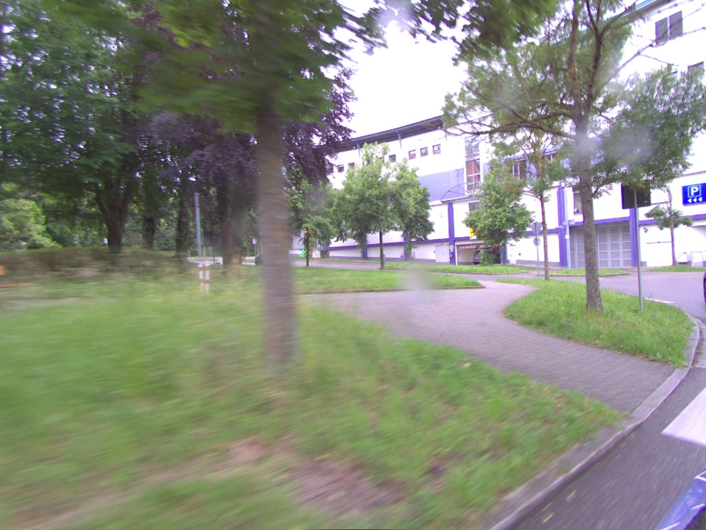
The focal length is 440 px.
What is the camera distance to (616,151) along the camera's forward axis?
8.55 metres

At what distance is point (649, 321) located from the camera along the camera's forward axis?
8.06 meters

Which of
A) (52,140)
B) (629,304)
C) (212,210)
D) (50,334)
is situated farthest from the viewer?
(212,210)

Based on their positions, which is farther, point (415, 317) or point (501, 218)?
point (501, 218)

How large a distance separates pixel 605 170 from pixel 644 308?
123 inches

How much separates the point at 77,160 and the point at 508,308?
14.4 metres

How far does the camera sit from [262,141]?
3.94 m

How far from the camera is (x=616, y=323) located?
27.3 ft

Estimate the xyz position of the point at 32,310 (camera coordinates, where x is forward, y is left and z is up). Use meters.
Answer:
(4.47, 3.23, -0.44)

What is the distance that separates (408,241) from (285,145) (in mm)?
50111

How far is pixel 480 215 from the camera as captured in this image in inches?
1815

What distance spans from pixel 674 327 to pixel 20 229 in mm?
53370

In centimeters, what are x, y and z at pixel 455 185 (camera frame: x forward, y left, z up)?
(5602, -1317, 984)

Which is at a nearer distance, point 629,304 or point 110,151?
point 629,304

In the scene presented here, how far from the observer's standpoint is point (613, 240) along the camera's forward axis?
146 ft

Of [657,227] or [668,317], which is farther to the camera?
[657,227]

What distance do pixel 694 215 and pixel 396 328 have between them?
122 ft

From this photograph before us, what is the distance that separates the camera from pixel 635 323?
27.0 ft

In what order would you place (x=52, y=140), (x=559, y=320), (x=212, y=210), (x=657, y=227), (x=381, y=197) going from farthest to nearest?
(x=657, y=227) > (x=381, y=197) > (x=212, y=210) > (x=52, y=140) > (x=559, y=320)

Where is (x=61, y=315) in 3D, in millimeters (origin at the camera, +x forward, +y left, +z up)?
(4918, 3236, -537)

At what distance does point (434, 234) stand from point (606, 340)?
51938mm

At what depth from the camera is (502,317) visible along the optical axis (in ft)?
31.6

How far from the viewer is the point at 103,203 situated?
24.0 m
